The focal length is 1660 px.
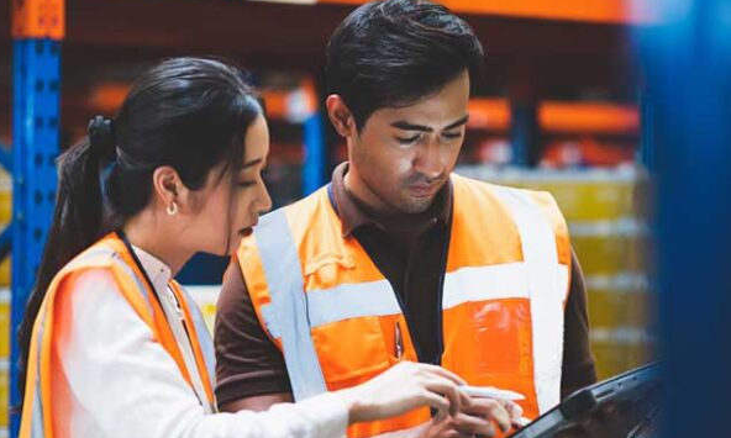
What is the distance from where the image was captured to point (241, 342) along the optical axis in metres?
3.24

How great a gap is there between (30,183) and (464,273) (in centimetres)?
153

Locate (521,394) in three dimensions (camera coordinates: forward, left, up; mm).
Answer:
(3284, -309, -347)

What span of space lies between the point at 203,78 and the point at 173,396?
2.26ft

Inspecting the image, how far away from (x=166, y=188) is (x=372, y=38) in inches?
22.1

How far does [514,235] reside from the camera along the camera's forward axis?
133 inches

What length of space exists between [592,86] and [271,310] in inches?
225

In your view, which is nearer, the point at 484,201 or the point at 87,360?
the point at 87,360

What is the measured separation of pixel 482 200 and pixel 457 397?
623 millimetres

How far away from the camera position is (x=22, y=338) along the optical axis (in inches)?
123

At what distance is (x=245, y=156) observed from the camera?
3.11 m

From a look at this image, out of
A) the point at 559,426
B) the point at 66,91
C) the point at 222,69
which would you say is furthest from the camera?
the point at 66,91

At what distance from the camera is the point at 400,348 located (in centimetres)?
324

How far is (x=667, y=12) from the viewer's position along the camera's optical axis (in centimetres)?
108

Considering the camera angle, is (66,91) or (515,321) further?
(66,91)

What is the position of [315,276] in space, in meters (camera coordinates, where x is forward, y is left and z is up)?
(3.26, 0.10, -0.11)

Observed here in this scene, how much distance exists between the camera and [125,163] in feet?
10.2

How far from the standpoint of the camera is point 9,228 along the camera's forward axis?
14.7 ft

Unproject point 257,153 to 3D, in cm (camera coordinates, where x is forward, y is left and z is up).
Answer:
(312, 20, 12)

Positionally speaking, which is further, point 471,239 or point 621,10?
point 621,10

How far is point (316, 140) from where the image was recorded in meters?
5.67

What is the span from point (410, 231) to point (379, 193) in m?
0.10

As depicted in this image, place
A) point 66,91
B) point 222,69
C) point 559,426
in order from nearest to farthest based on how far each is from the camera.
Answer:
1. point 559,426
2. point 222,69
3. point 66,91
